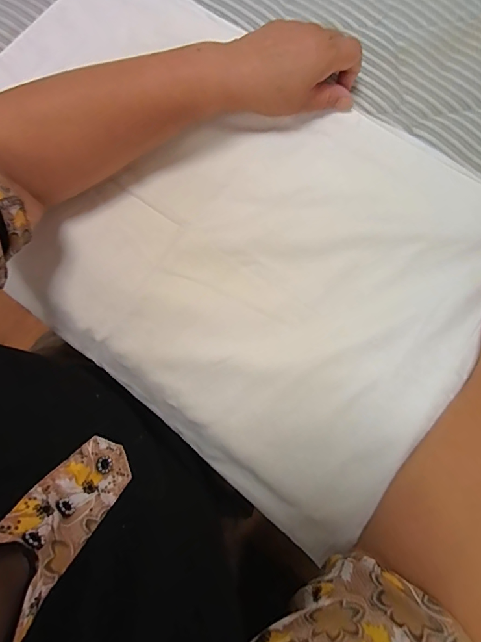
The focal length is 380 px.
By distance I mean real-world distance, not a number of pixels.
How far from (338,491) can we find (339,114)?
343mm

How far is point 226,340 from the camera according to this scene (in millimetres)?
332

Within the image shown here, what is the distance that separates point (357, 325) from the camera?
0.33 metres

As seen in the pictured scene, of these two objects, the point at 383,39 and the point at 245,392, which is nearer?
the point at 245,392

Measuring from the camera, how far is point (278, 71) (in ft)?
0.99

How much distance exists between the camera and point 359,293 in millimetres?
337

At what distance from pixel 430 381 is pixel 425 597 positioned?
0.15m

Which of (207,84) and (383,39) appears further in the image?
(383,39)

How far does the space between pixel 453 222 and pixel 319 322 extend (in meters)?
0.16

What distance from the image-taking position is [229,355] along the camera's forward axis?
0.33 meters

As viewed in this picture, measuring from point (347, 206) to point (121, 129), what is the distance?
206 millimetres

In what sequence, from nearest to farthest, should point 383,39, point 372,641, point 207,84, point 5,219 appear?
point 372,641 → point 5,219 → point 207,84 → point 383,39

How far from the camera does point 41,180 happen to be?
0.28 meters

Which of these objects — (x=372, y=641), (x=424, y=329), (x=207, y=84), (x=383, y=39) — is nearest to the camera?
(x=372, y=641)

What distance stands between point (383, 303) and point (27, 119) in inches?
12.32

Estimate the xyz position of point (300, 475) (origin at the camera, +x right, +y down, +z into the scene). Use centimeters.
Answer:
(5.0, 12.7, 33.1)

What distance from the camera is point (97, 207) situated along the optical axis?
1.145ft

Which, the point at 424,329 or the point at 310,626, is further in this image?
the point at 424,329

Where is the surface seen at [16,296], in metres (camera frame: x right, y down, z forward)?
(-0.238, -0.029, 0.400)

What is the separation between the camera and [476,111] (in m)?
0.38

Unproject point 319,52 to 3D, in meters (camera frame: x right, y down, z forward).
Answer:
(0.067, -0.230, 0.309)

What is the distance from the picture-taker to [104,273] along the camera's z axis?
0.33 m
